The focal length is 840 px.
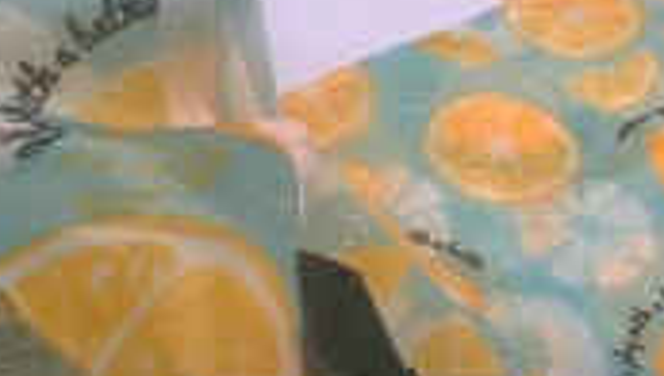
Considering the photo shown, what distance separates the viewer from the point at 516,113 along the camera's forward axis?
1.030 feet

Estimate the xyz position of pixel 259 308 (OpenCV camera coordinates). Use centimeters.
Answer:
(-0.8, 1.3, 8.9)

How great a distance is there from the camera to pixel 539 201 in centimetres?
28.9

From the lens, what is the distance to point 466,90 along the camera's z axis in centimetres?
32.0

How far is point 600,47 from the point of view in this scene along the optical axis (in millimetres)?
334

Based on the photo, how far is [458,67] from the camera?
0.326 metres

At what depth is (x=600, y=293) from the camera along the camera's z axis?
266mm

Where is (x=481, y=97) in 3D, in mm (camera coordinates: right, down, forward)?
(52, -32, 317)

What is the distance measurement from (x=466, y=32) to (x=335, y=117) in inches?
2.63

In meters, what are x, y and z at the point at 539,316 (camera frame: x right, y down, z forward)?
(0.061, 0.039, 0.259)

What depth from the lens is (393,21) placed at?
357 millimetres

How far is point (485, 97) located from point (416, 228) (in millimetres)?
64

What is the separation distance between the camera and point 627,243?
27.7 cm

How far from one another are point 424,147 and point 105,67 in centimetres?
17.1

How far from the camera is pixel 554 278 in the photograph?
27.0 centimetres
